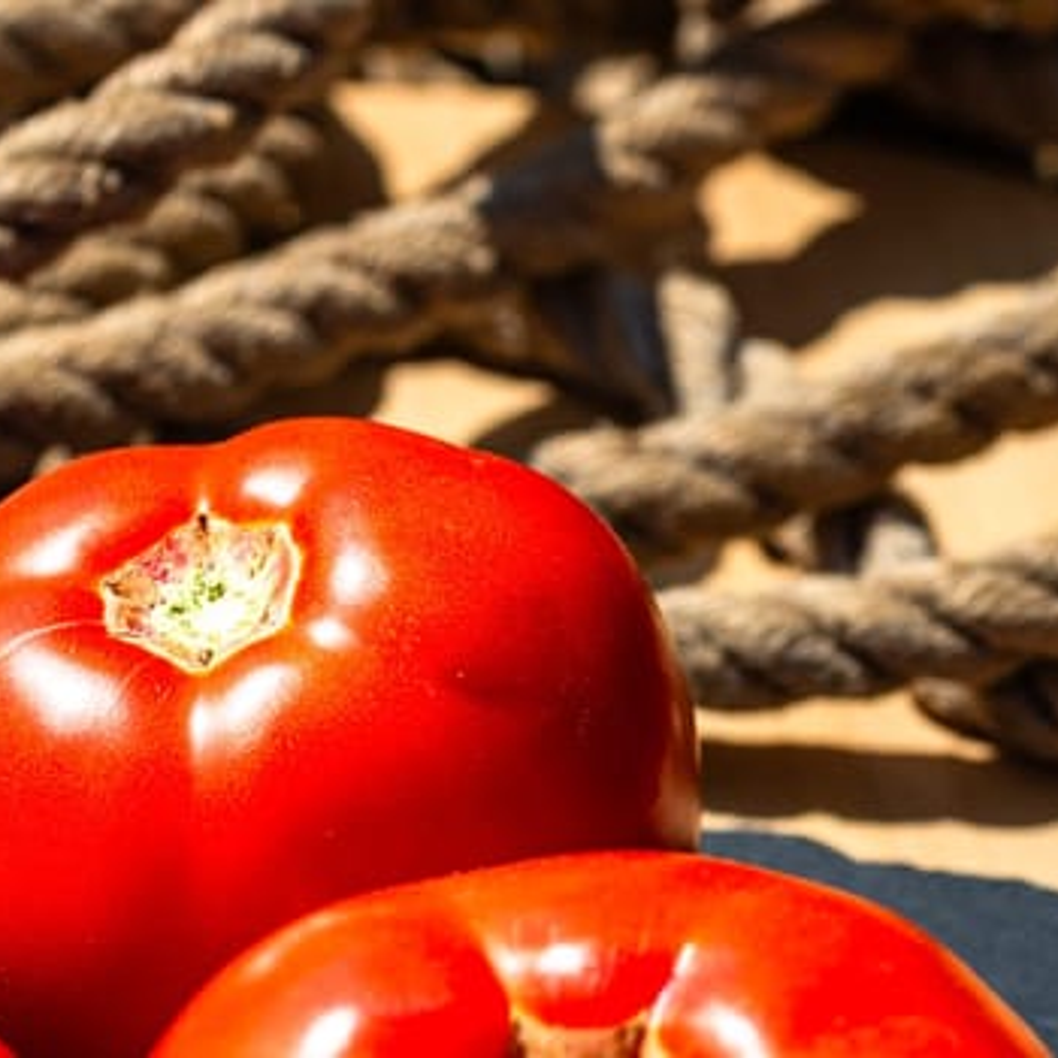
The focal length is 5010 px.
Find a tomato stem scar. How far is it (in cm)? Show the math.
Location: (204, 590)
Edges: (107, 621), (300, 557)
Size in pixels = √((300 − 107)² + (621 − 557)²) = 203 px
Physical size ≈ 2.0 cm
Distance = focal length × physical size / size in pixels = 5010 × 2.0 / 203 = 49.4 cm
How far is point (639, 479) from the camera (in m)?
0.622
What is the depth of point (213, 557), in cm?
49.4
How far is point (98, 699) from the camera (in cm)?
48.3
